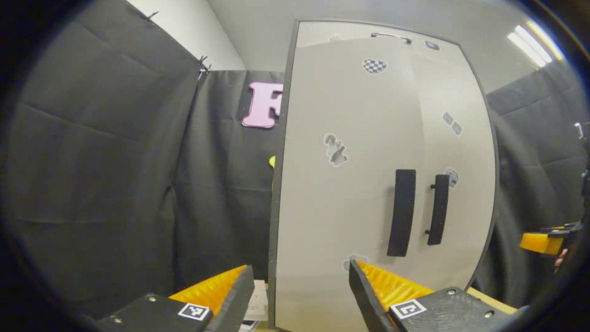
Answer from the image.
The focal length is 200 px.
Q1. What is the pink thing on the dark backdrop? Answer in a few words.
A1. A pink letter F

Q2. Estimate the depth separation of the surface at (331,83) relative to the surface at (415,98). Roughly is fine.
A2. Depth difference is 57 mm.

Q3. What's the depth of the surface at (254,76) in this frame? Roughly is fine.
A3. Approximately 1163 mm.

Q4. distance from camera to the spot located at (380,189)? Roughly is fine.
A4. Estimated at 309 mm.

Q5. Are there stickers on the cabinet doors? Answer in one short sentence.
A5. Yes, there are several stickers on the doors.

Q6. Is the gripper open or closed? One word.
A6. Open

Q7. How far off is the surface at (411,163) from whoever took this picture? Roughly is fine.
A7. The camera is 298 mm from the surface at (411,163).

